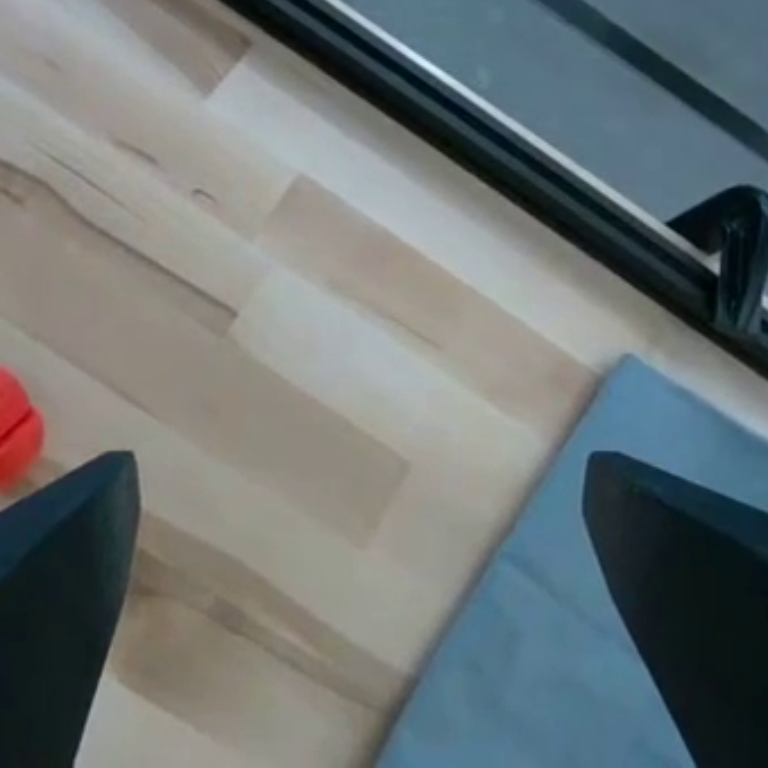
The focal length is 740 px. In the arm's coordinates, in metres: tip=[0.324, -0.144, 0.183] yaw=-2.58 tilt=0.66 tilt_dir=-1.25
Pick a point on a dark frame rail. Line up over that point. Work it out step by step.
Dark frame rail: at (565, 202)
Where the gripper would land: (250, 538)
Error right in the image ≈ 0.145 m
Error up in the image ≈ 0.158 m
Image right, in the arm's axes = (cos(yaw), sin(yaw)) = (cos(-2.58), sin(-2.58)) = (-0.846, -0.533)
Image up, in the arm's axes = (-sin(yaw), cos(yaw)) = (0.533, -0.846)
Move = error right * image right + error up * image up = 0.145 * (-0.846, -0.533) + 0.158 * (0.533, -0.846) = (-0.038, -0.211) m
New position = tip + move = (0.324, -0.144) + (-0.038, -0.211) = (0.286, -0.355) m
Distance to move = sqrt((-0.038)^2 + (-0.211)^2) = 0.214 m
Already lined up (within 0.02 m)? 0.214 >= 0.02, so no
